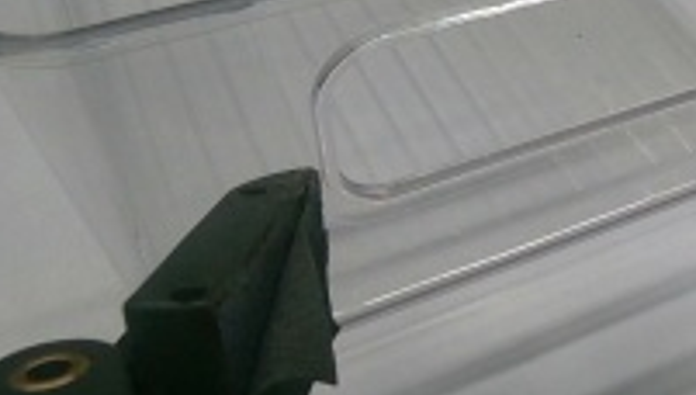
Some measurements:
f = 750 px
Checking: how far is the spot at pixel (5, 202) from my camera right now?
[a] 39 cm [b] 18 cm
b
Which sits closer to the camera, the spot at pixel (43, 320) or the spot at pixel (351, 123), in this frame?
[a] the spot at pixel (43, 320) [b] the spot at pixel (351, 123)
a
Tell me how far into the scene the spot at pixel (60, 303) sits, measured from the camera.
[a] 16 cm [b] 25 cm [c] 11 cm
a
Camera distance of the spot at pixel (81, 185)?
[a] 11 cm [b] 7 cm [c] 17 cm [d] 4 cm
a
